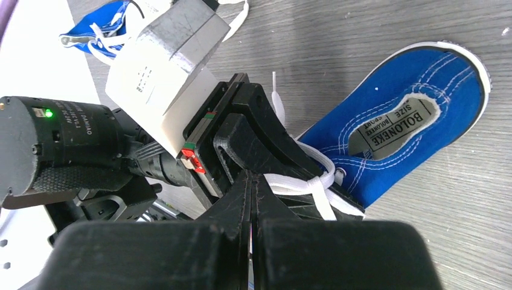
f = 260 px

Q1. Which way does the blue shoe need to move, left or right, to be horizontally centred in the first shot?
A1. left

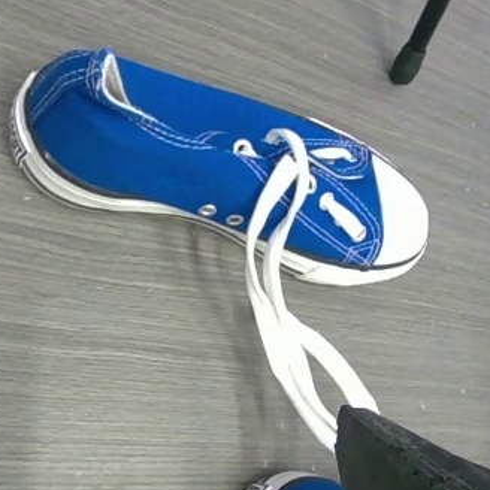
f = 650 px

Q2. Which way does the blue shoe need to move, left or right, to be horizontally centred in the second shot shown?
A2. right

